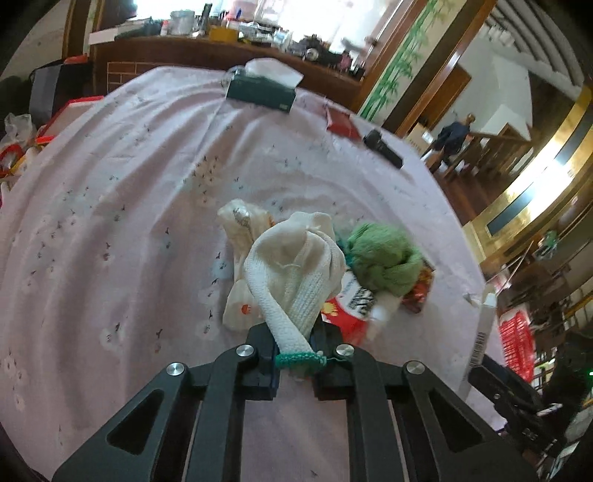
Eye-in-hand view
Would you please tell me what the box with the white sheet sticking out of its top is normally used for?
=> It is normally used for holding and dispensing paper tissues.
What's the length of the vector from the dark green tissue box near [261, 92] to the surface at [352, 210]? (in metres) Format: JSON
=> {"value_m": 0.326}
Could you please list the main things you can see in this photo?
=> A black gripper, white and green cloth items, some packets, a tissue box and a patterned tablecloth are in view, with a person in the background.
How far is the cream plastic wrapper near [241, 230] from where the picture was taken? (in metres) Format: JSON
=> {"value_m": 0.199}
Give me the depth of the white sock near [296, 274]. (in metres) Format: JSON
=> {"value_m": 0.106}
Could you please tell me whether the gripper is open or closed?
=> The gripper is closed, with its jaws pinching a white knitted item with a green edge.
